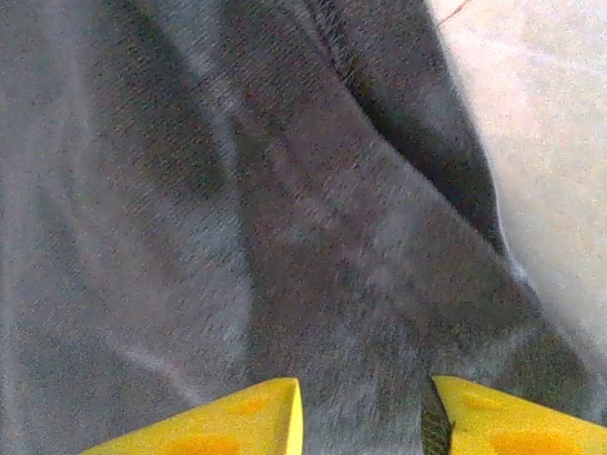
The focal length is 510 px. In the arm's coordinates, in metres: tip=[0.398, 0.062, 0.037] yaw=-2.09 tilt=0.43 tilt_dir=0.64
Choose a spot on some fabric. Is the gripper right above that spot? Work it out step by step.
Fabric: at (221, 182)
Going straight down, the gripper lands at: (403, 337)
Offset right in the picture ≈ -0.047 m
Offset up in the picture ≈ 0.032 m
Picture right, in the arm's axes = (cos(yaw), sin(yaw)) = (cos(-2.09), sin(-2.09)) = (-0.496, -0.868)
Picture up, in the arm's axes = (-sin(yaw), cos(yaw)) = (0.868, -0.496)
Move = offset right × picture right + offset up × picture up = -0.047 × (-0.496, -0.868) + 0.032 × (0.868, -0.496) = (0.051, 0.025) m
Target = tip + move = (0.398, 0.062) + (0.051, 0.025) = (0.449, 0.087) m
Distance to move = √(0.051² + 0.025²) = 0.057 m
Lined up (within 0.02 m)? 0.057 ≥ 0.02, so no
